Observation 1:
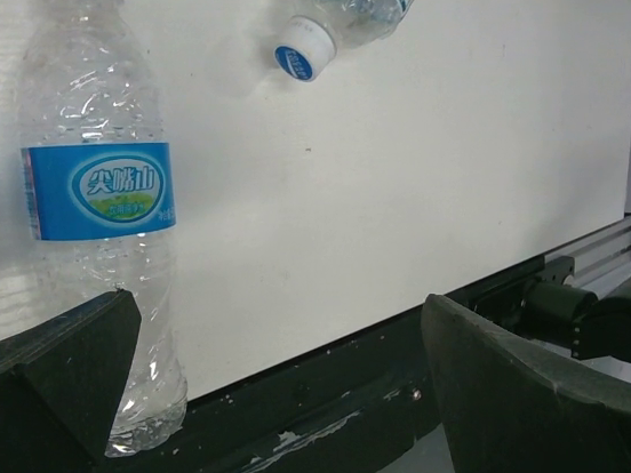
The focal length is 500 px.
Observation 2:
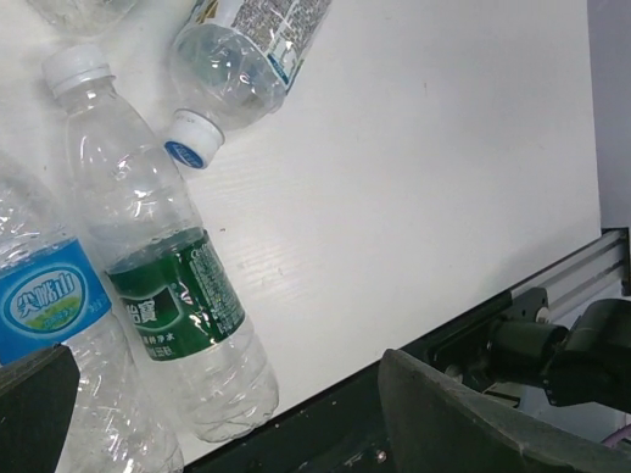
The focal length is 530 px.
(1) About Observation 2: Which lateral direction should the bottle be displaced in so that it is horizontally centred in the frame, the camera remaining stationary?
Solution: right
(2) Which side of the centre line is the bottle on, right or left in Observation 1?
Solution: left
